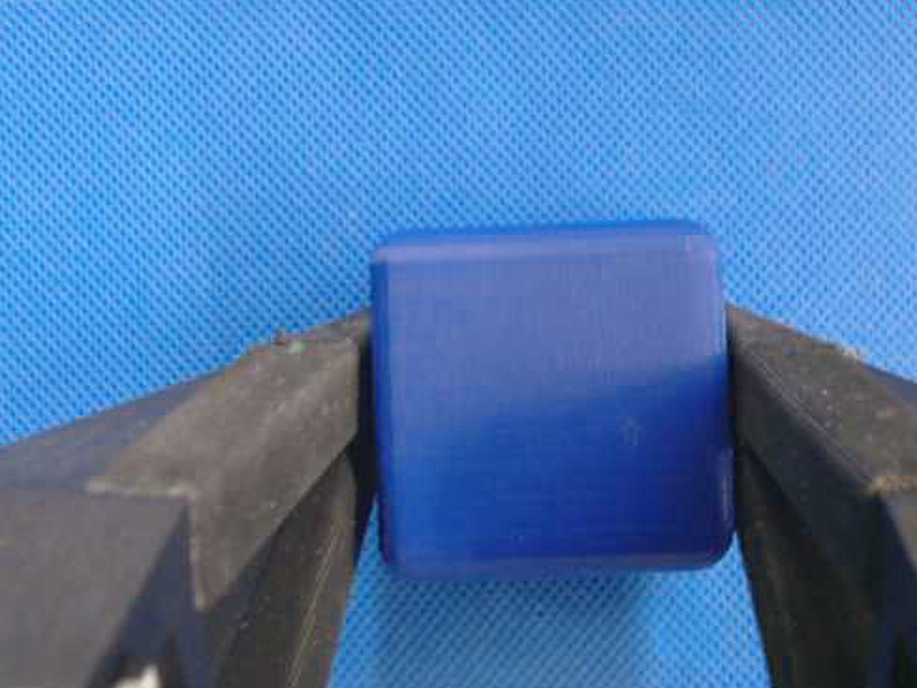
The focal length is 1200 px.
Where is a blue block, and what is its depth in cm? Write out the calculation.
Location: (549, 395)
Opposite edges: (376, 407), (727, 391)
Apparent size = sqrt((727 - 376)^2 + (407 - 391)^2) = 351 px
Actual size ≈ 4.1 cm
Depth = focal length * actual size / apparent size = 1200 * 4.1 / 351 = 14.0 cm
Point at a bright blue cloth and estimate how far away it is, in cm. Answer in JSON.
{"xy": [895, 128], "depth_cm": 18.1}
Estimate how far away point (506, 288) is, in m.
0.14
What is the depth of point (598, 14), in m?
0.18
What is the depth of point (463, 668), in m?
0.18
